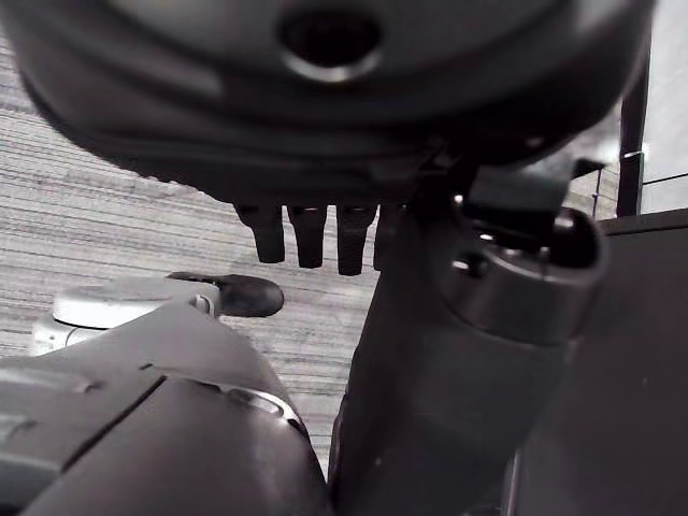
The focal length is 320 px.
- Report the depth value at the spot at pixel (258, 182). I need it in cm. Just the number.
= 6.5
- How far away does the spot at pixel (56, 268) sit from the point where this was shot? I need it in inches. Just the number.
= 19.5
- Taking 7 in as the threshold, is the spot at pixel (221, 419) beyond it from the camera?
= Nope.
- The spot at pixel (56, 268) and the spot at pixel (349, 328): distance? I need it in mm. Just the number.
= 476
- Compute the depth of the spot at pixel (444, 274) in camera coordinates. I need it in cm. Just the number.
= 5.6
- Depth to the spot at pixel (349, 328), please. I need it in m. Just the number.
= 0.597
